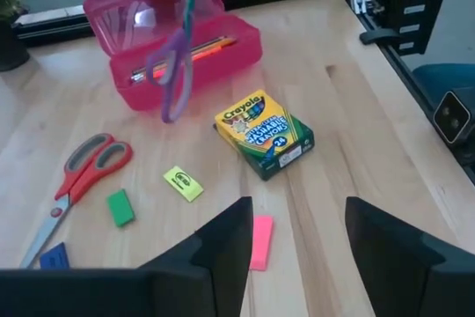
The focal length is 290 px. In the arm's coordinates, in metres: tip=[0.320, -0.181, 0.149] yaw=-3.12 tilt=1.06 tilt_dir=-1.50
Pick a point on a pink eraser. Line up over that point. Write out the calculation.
Pink eraser: pixel (261, 241)
Going straight down, the gripper lands at: (304, 310)
Gap right in the image ≈ -0.035 m
Gap up in the image ≈ 0.057 m
Image right, in the arm's axes = (cos(yaw), sin(yaw)) = (cos(-3.12), sin(-3.12)) = (-1.000, -0.022)
Image up, in the arm's axes = (-sin(yaw), cos(yaw)) = (0.022, -1.000)
Move = gap right × image right + gap up × image up = -0.035 × (-1.000, -0.022) + 0.057 × (0.022, -1.000) = (0.036, -0.056) m
Target = tip + move = (0.320, -0.181) + (0.036, -0.056) = (0.356, -0.237) m
Distance to move = √(0.036² + (-0.056)²) = 0.067 m
Lined up before the move (within 0.02 m)? 0.067 ≥ 0.02, so no
